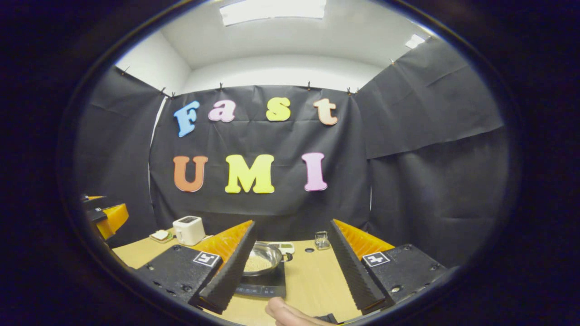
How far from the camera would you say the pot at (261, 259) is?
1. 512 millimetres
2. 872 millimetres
1. 512 millimetres
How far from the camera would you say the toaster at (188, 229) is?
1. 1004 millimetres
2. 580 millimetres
2. 580 millimetres
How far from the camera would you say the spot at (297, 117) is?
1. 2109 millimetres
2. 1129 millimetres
2. 1129 millimetres
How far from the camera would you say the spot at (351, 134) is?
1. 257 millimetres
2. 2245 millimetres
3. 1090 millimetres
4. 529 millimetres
3. 1090 millimetres
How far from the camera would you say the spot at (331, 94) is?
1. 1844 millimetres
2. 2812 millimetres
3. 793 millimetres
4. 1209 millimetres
4. 1209 millimetres
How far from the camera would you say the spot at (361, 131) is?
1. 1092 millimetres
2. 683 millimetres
1. 1092 millimetres
